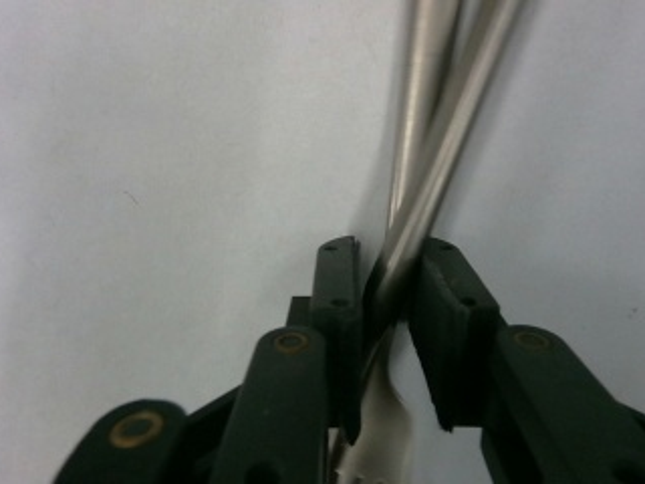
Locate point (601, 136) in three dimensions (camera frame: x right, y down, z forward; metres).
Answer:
(0.067, -0.026, 0.101)

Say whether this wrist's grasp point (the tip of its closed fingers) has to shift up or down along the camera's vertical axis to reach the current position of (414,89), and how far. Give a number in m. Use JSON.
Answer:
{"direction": "up", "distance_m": 0.041}

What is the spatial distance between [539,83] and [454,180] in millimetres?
31

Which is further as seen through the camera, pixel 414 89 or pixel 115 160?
pixel 115 160

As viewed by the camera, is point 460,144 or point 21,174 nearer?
point 460,144

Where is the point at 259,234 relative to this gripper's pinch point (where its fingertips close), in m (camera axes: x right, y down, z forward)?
(-0.032, -0.009, 0.001)

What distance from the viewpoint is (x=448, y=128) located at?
91 mm

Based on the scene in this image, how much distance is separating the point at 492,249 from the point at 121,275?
9.6cm

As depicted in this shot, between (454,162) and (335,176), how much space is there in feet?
0.10

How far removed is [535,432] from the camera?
0.05 meters

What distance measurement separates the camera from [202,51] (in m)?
0.11

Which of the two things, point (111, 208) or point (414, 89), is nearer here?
point (414, 89)

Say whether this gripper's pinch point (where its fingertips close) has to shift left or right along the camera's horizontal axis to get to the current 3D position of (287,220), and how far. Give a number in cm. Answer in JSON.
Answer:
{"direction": "left", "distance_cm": 2.5}

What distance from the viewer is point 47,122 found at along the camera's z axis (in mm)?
117

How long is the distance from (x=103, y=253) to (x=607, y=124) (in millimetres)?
131

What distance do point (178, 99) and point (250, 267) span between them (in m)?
0.05

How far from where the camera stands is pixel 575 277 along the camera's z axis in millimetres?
105

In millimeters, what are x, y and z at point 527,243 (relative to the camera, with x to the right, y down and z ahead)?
(51, 0, 106)

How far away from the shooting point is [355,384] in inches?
2.80

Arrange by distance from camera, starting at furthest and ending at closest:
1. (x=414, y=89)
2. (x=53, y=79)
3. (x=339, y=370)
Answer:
(x=53, y=79)
(x=414, y=89)
(x=339, y=370)

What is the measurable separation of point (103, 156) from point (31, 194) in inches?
0.90

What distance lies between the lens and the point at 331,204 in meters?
0.11

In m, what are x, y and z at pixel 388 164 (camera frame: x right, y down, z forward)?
(0.016, -0.019, 0.106)

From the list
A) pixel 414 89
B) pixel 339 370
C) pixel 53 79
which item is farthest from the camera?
pixel 53 79

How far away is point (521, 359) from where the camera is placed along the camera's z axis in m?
0.06

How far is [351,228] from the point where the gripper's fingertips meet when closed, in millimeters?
14

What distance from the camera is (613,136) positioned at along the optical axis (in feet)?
0.33
